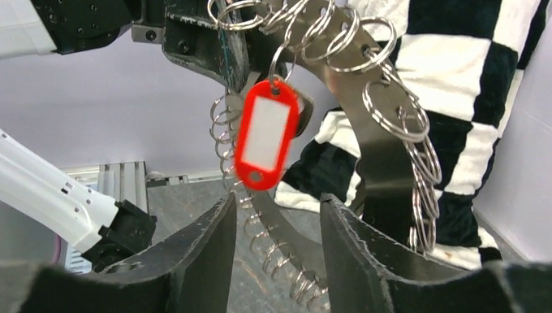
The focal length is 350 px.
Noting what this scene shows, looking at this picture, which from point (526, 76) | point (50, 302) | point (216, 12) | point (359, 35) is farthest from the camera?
point (526, 76)

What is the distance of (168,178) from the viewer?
2.561 feet

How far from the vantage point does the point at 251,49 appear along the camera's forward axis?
0.152m

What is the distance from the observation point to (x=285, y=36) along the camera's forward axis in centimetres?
12.9

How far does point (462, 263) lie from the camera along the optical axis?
65.9 centimetres

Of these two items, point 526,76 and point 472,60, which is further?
point 526,76

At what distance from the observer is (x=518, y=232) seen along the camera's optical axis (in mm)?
735

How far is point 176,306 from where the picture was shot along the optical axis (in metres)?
0.068

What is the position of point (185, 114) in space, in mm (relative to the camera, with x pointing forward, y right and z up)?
(750, -192, 89)

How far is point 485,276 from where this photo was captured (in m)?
0.037

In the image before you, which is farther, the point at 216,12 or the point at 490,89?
the point at 490,89

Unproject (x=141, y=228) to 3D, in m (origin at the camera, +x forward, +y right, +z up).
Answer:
(0.472, -0.180, -0.097)

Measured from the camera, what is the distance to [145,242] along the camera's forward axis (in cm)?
46.7

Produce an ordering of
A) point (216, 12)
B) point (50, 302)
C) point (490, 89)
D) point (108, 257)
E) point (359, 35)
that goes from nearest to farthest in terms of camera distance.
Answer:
point (50, 302) → point (359, 35) → point (216, 12) → point (108, 257) → point (490, 89)

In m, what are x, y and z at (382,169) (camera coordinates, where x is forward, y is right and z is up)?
(0.119, 0.037, -0.004)

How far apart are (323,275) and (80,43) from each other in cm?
25.9

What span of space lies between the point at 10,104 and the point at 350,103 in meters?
0.718

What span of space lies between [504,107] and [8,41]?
75.1 centimetres

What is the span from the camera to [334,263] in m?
0.116

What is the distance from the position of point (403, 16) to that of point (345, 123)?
0.219 metres

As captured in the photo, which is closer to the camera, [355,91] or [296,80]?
[355,91]

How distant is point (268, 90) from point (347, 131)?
1.946 feet

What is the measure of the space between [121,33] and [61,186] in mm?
234
